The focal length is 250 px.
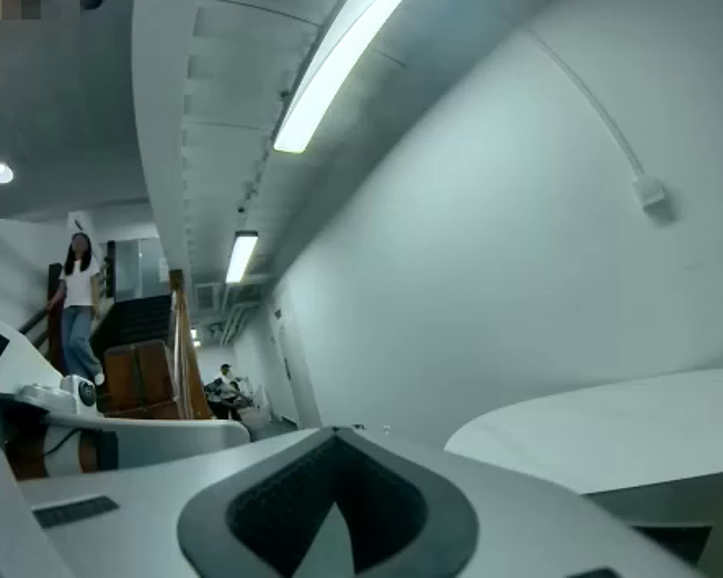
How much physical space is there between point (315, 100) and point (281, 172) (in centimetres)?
97.4

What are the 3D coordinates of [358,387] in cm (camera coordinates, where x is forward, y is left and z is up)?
(198.2, 2.1, -83.5)

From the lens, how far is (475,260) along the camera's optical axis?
1.050 m

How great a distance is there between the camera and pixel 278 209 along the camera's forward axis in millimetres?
2300

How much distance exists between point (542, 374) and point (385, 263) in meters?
1.020

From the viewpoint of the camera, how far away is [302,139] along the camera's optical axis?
45.02 inches

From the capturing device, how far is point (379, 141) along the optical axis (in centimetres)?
140.7

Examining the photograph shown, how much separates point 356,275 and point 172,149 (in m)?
1.391

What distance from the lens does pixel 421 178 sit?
1218 mm

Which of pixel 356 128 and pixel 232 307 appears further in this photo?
pixel 232 307

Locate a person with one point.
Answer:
[79,306]

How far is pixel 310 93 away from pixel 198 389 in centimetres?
272.8

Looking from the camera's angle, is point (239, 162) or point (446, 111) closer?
point (446, 111)

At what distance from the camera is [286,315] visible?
3158 millimetres

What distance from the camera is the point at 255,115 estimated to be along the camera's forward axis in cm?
125.7

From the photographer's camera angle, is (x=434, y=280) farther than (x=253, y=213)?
No

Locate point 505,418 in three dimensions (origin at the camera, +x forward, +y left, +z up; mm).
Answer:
(740, -515, -444)

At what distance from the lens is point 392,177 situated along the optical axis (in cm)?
138.0
